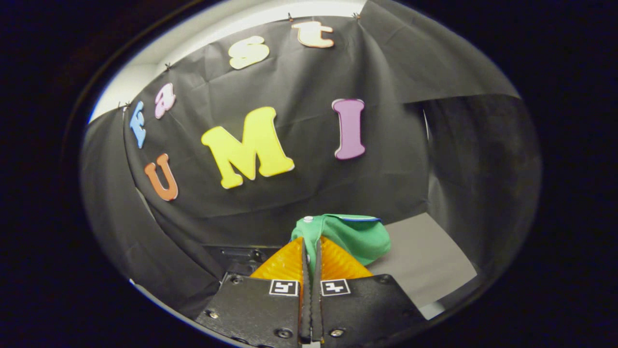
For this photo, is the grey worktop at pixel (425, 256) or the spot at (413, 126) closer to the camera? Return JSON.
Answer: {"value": "grey worktop at pixel (425, 256)"}
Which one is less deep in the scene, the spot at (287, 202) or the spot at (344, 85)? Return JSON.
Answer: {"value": "spot at (344, 85)"}
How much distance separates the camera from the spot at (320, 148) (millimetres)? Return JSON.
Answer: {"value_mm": 624}
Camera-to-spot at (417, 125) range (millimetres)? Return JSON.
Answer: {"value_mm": 542}
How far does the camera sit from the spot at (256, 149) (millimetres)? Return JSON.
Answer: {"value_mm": 602}
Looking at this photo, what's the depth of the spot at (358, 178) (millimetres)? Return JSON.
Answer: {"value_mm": 686}
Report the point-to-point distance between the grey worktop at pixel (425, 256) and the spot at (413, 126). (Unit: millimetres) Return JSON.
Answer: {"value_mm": 585}
